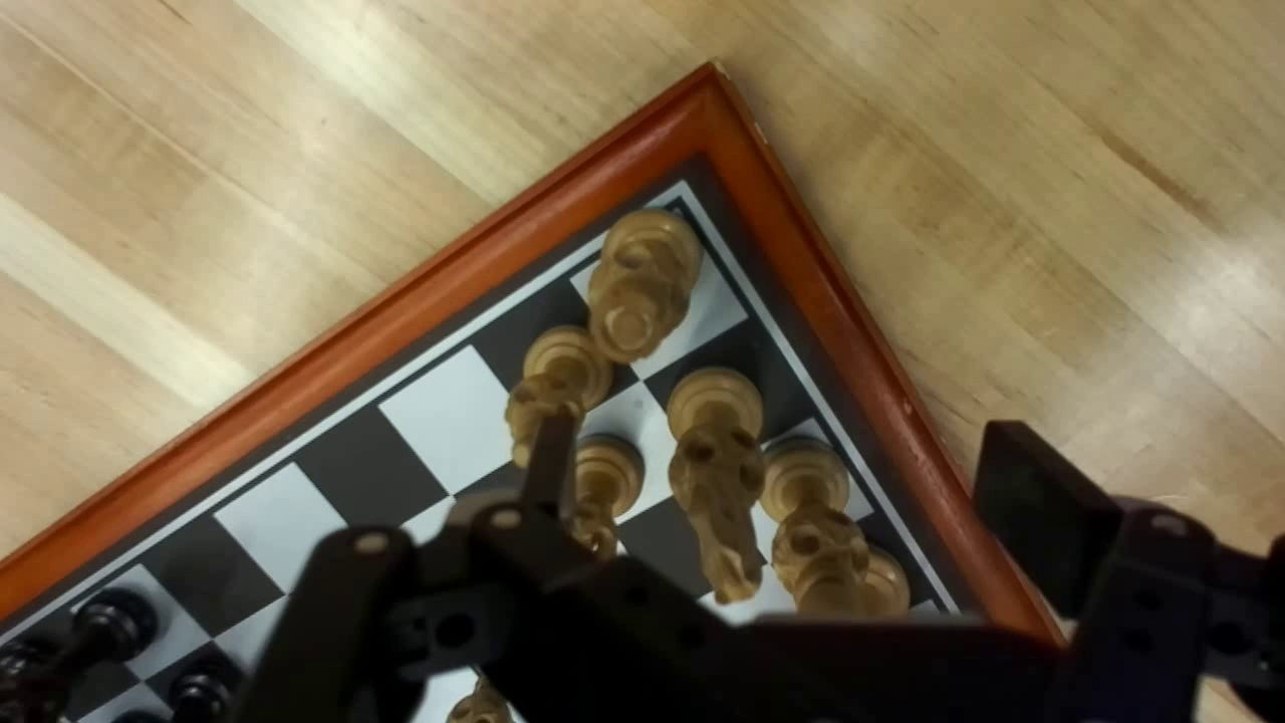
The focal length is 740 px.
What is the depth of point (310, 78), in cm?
23.4
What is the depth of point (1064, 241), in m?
0.232
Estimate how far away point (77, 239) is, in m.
0.256
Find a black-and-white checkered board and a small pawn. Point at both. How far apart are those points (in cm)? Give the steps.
Black-and-white checkered board: at (381, 460), depth ~ 25.2 cm
Small pawn: at (840, 575), depth ~ 17.8 cm
Offset across the image ~ 13.8 cm
Depth offset = 25.2 - 17.8 = 7.4 cm
Total distance = sqrt(offset across the image**2 + depth offset**2) = sqrt(13.8**2 + 7.4**2) = 15.7 cm
